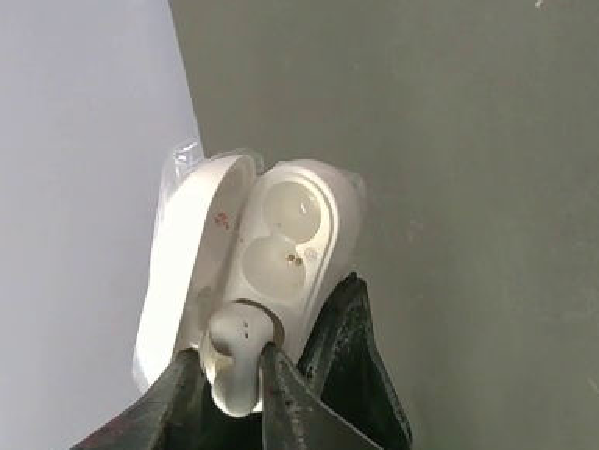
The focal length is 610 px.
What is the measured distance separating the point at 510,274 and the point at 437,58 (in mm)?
141

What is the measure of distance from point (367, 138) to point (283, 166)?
33.4 centimetres

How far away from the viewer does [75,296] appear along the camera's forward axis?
61.9cm

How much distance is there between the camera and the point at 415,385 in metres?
0.463

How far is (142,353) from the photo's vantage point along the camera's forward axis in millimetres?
143

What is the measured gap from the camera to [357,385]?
7.13 inches

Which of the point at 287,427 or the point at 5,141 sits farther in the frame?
the point at 5,141

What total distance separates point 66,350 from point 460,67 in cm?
46.0

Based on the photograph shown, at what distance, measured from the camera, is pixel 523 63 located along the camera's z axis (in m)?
0.353

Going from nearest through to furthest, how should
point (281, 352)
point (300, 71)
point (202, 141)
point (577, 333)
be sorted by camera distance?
point (281, 352) → point (577, 333) → point (300, 71) → point (202, 141)

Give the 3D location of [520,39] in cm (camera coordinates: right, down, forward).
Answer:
(11.9, -10.0, 35.2)

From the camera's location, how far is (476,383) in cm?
41.5

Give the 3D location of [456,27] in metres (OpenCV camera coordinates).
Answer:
(0.093, -0.117, 0.385)

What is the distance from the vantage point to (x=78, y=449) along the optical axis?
3.26 inches

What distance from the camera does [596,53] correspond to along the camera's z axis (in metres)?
0.321

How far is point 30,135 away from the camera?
61.8 cm

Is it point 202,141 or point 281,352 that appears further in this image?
point 202,141

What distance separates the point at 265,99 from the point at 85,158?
0.220m

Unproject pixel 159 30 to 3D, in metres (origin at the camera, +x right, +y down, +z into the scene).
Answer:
(-0.162, -0.223, 0.714)

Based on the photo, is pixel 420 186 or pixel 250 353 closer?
pixel 250 353

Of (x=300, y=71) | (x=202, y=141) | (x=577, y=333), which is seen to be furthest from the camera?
(x=202, y=141)

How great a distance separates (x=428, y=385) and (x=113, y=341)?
346 millimetres
